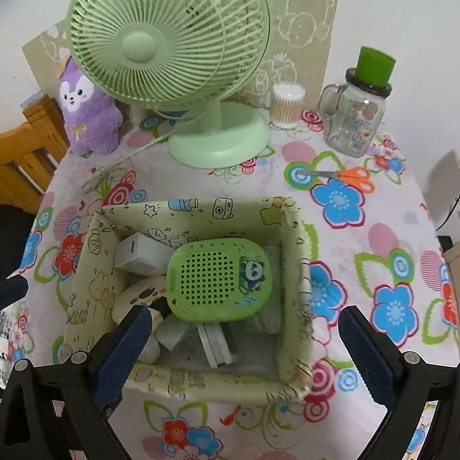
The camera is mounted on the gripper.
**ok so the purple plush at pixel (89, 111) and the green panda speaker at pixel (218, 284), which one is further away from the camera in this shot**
the purple plush

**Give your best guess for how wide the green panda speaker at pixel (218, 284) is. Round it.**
approximately 9 centimetres

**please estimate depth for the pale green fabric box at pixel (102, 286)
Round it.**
approximately 19 centimetres

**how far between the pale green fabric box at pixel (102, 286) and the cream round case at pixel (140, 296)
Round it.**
approximately 4 centimetres

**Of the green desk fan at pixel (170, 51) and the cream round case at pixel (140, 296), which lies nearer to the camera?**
the green desk fan

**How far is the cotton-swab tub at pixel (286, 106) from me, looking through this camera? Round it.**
approximately 34 centimetres

